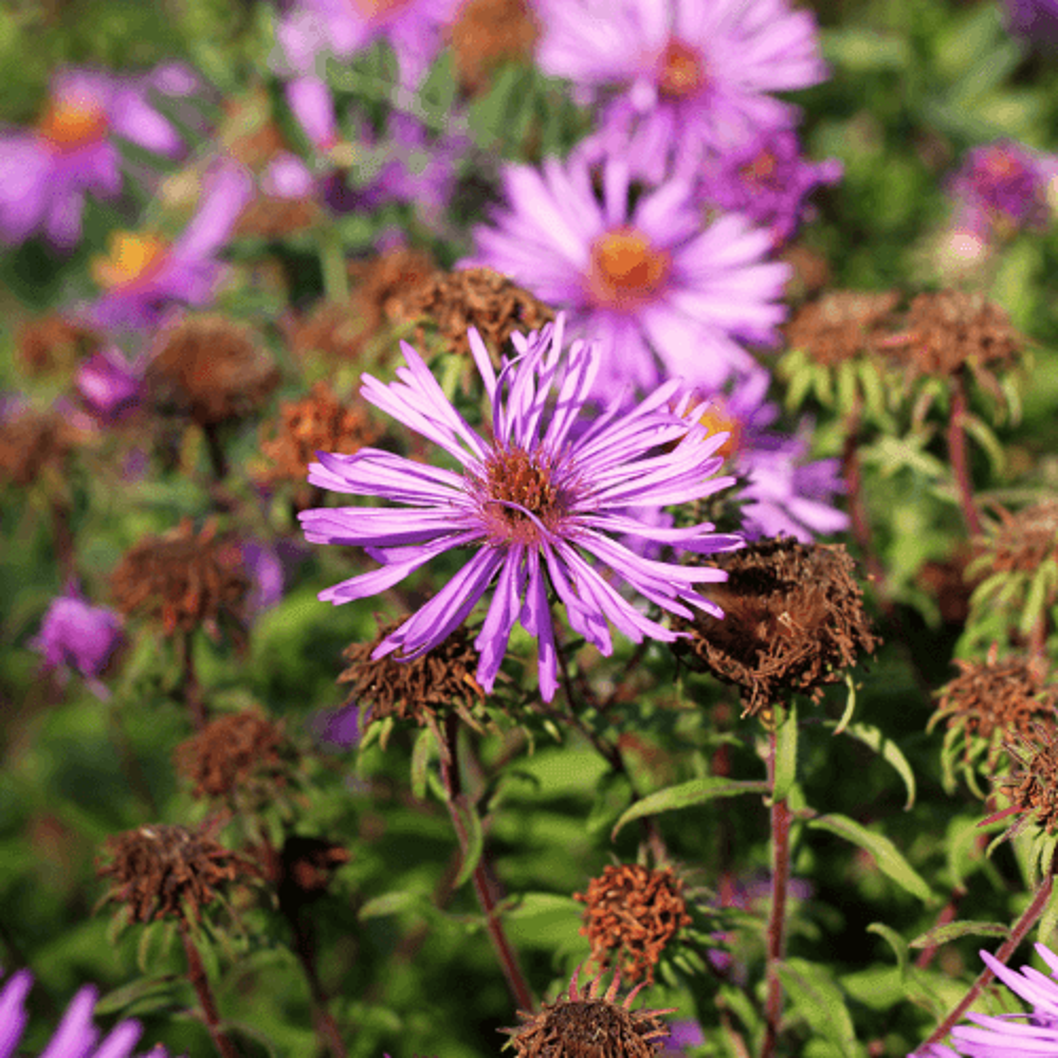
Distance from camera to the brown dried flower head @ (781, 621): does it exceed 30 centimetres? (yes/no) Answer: no
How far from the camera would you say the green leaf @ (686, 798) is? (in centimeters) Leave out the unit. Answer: 15.4
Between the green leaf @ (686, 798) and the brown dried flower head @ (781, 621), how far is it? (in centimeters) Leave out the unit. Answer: 2.2
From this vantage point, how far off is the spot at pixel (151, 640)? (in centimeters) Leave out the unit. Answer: 19.8
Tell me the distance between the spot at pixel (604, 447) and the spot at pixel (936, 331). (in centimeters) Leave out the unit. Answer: 5.7
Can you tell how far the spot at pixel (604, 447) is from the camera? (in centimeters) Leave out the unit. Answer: 15.9
